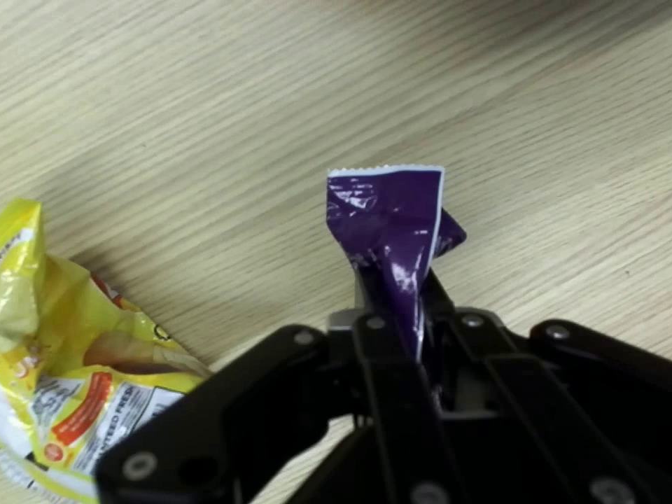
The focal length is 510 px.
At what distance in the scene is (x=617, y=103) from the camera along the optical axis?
250 mm

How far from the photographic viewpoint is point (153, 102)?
239 millimetres

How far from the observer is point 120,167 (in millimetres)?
241

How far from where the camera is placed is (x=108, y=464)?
0.08m

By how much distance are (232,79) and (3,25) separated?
111 millimetres

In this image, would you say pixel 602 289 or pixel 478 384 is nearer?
pixel 478 384

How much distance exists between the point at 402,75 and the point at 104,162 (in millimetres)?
149

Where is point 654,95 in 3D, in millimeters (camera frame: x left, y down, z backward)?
(-149, -74, -250)

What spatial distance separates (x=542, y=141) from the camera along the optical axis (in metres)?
0.25

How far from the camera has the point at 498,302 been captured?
259 millimetres

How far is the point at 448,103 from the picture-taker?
24.6 cm

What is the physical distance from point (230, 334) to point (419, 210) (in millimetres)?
138

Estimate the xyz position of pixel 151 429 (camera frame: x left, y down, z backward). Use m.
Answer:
(0.033, 0.032, -0.090)

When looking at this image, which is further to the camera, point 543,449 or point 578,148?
point 578,148

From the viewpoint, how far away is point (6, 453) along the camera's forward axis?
0.629 feet

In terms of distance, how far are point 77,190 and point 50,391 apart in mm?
103

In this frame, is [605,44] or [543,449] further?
[605,44]

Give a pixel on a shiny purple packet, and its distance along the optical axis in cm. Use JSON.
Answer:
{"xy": [386, 210], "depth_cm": 15.7}

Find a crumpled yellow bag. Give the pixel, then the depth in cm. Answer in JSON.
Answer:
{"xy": [73, 364], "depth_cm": 20.1}
